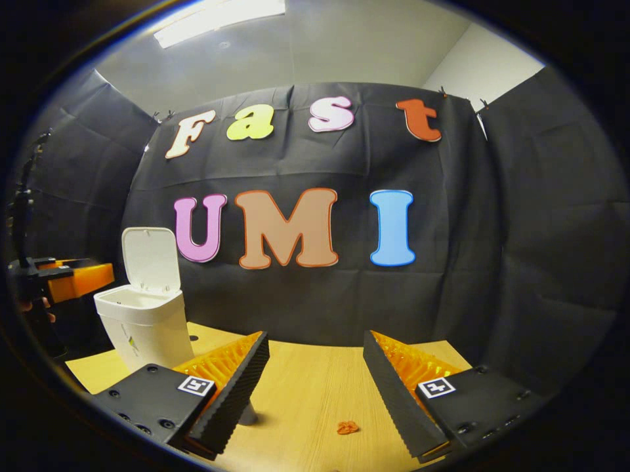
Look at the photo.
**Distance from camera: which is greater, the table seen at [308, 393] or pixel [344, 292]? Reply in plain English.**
Between the table seen at [308, 393] and pixel [344, 292], the object deeper in the scene is pixel [344, 292].

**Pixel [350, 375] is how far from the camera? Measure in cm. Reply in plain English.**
Seen from the camera, pixel [350, 375] lies at a depth of 47.9 cm.

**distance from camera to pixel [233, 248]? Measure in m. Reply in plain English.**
The distance between the lens and pixel [233, 248] is 0.742 m.

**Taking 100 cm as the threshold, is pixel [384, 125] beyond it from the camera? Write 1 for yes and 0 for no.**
0

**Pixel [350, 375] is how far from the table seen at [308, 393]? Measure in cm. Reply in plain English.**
The actual distance between the table seen at [308, 393] and pixel [350, 375] is close to 14.7 cm.

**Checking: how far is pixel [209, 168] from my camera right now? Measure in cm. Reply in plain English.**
Along the camera's viewing axis, pixel [209, 168] is 80.8 cm out.

